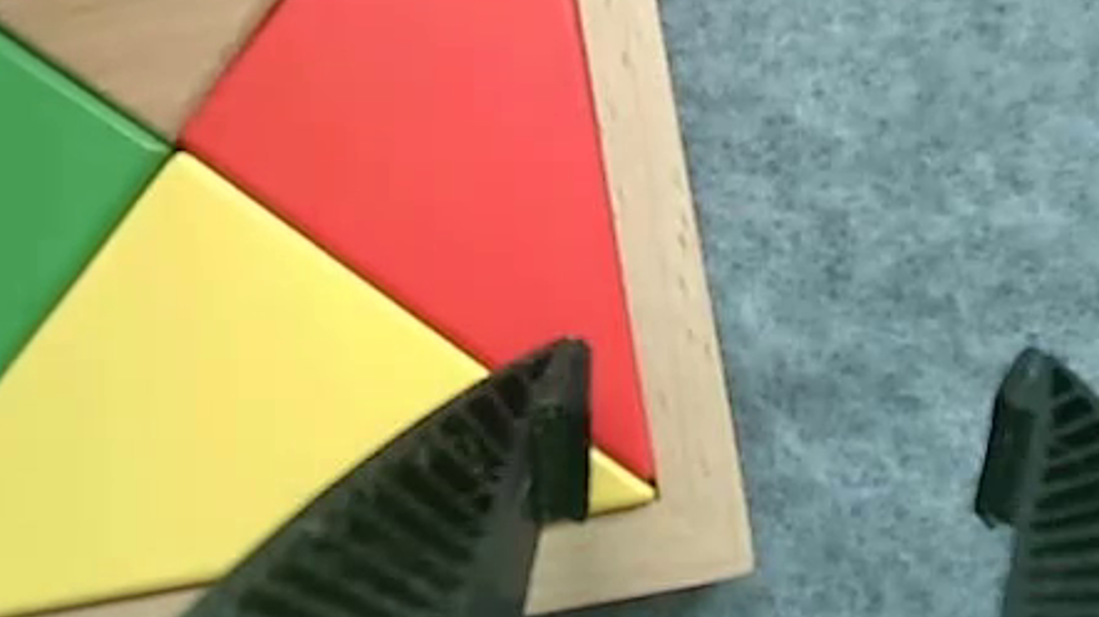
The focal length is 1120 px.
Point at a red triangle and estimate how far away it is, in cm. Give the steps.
Pixel: (403, 110)
Endpoints: (202, 157), (588, 93)
Span in pixels = √((588 − 202)² + (157 − 93)²) = 391 px
True span ≈ 4.7 cm
Depth = focal length × true span / span in pixels = 1120 × 4.7 / 391 = 13.5 cm
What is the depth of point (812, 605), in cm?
13.4
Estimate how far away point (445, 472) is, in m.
0.10
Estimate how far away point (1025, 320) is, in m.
0.14
